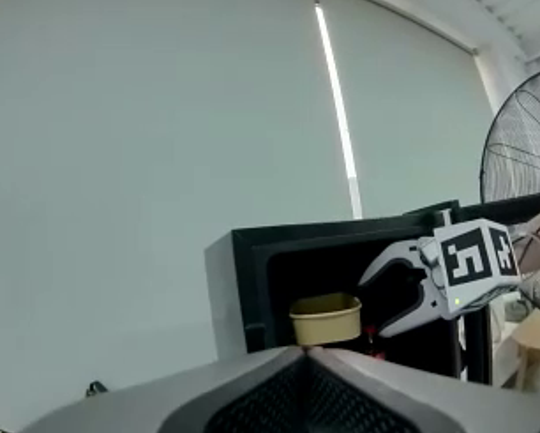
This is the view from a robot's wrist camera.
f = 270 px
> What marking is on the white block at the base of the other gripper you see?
It has black-and-white square marker patterns on its faces.
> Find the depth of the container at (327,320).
~0.362 meters
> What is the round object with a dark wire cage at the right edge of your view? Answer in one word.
Fan
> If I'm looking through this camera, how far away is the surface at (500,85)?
~1.612 meters
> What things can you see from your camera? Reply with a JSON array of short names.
["beige container", "open black box-like appliance", "robot gripper with black-and-white markers", "gripper fingers in the foreground", "wire-caged fan", "pale window blinds", "small red object"]
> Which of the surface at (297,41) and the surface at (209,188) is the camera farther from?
the surface at (297,41)
